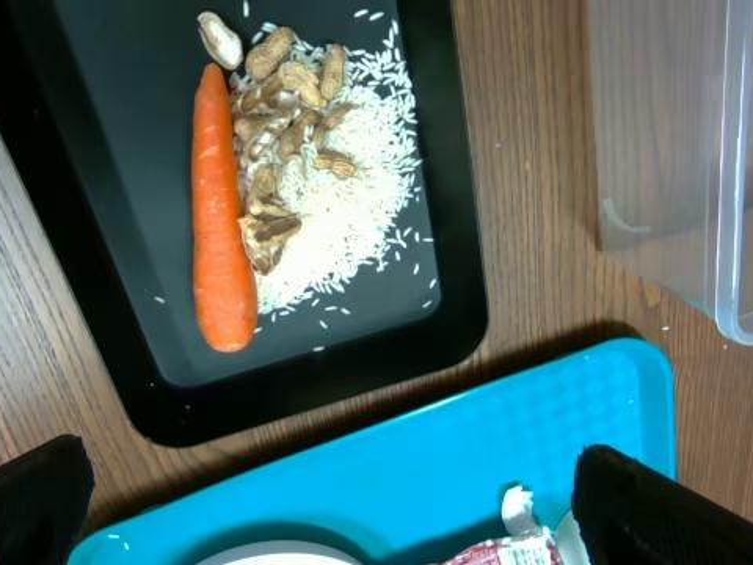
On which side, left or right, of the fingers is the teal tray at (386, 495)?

right

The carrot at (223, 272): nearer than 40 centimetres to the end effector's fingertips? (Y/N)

Y

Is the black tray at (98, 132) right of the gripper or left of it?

left

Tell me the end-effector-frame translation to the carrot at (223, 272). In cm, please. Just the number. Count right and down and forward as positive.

-5.2, 2.9, 14.8

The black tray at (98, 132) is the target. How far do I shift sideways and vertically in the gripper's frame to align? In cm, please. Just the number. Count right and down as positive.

-10.9, -3.2

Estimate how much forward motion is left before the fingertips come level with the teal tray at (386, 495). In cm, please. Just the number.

17.6

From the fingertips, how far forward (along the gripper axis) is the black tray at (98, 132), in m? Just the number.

0.171

